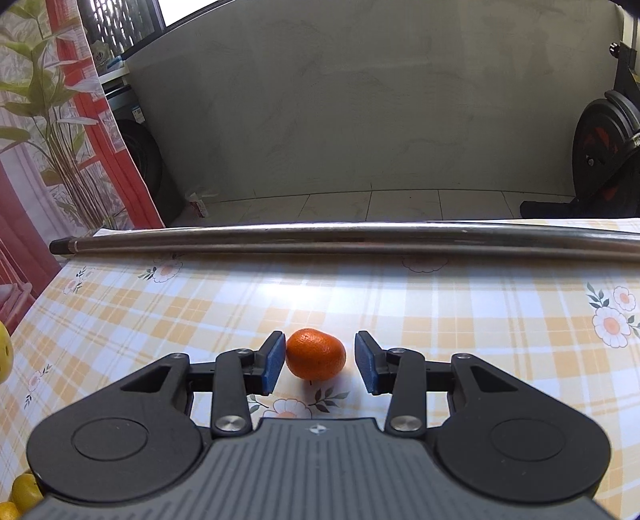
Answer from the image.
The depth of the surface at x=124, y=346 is 230mm.
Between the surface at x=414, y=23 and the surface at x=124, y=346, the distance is 1194mm.
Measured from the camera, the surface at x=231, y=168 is 1410mm away.
